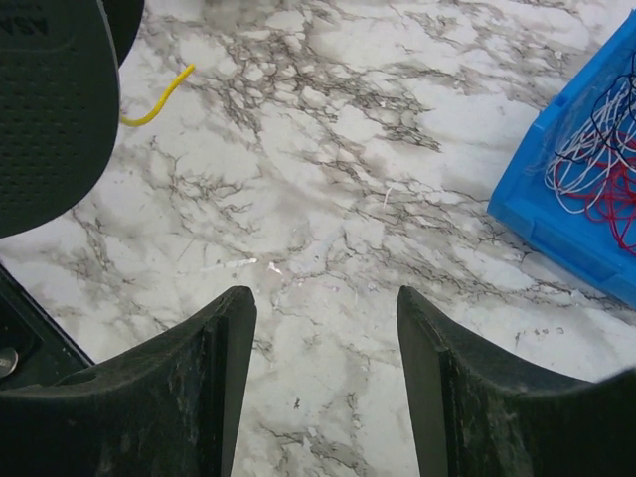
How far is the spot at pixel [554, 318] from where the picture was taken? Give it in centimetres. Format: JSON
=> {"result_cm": 35.5}
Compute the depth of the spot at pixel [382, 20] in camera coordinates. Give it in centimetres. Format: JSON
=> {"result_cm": 54.3}
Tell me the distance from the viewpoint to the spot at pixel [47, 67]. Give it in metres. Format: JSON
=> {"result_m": 0.108}
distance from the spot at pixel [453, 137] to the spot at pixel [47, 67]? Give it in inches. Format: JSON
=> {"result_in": 16.0}
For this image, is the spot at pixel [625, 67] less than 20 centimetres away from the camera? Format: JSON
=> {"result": false}
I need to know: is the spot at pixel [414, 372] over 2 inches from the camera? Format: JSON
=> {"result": true}
